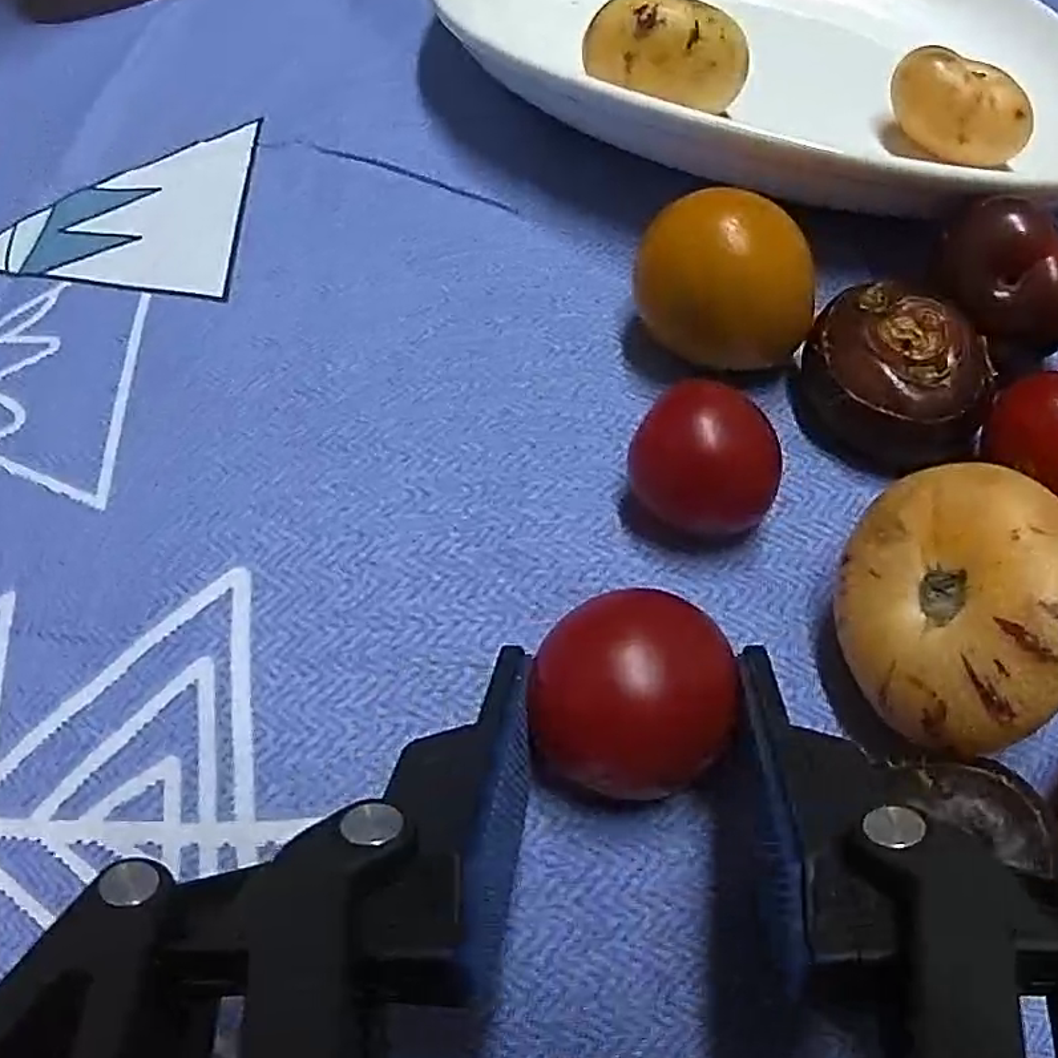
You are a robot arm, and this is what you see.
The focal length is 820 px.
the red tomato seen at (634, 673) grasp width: 3.0 centimetres
